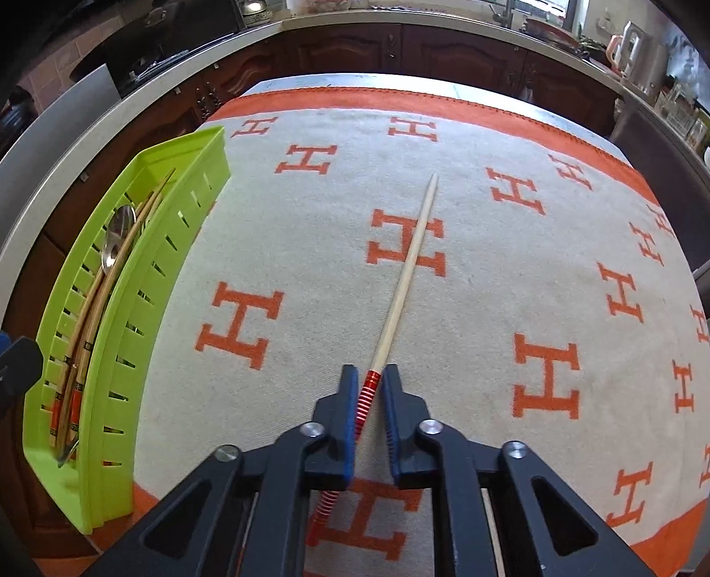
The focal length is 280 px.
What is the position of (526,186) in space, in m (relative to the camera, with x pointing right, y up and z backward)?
(0.145, 0.090, -0.193)

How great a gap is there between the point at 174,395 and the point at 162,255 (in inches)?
3.42

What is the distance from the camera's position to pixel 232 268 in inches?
6.49

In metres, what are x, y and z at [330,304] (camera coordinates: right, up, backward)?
(-0.013, -0.009, -0.148)

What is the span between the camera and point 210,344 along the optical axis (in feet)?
0.46

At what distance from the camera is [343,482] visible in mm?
63

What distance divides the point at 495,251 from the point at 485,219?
28mm

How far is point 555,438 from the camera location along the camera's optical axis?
0.329 feet

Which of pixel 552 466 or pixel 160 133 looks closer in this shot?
pixel 552 466

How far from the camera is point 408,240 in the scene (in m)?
0.17

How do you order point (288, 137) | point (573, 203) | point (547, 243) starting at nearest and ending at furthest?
1. point (547, 243)
2. point (573, 203)
3. point (288, 137)

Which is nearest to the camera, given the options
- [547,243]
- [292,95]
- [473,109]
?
[547,243]

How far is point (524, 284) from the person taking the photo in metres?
0.15

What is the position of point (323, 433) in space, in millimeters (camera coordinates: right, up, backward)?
(-10, -43, -75)

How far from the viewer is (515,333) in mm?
132

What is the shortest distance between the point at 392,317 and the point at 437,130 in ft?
0.68

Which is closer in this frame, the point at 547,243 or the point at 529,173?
the point at 547,243

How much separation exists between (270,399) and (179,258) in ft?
0.39

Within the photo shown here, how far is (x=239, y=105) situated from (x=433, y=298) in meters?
0.38

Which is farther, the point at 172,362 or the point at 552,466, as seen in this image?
the point at 172,362

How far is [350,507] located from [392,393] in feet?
0.20

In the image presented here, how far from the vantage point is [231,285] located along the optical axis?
0.520ft

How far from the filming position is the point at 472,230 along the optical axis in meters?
0.17
